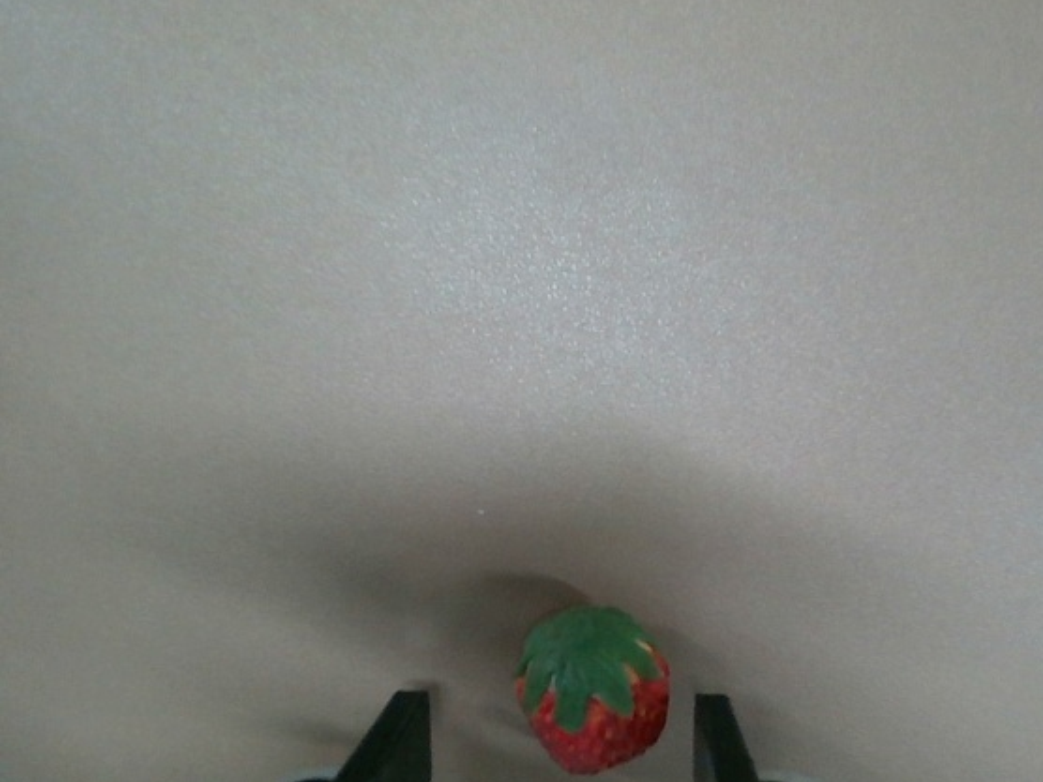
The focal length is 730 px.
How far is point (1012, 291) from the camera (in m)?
0.160
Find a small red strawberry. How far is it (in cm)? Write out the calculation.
Pixel: (593, 679)
Opposite edges: (558, 613), (630, 758)
Span in the image = √((630 - 558)² + (758 - 613)²) = 162 px
True span ≈ 3.2 cm
Depth = focal length × true span / span in the image = 730 × 3.2 / 162 = 14.4 cm
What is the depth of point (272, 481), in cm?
15.7
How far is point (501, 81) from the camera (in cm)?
15.2
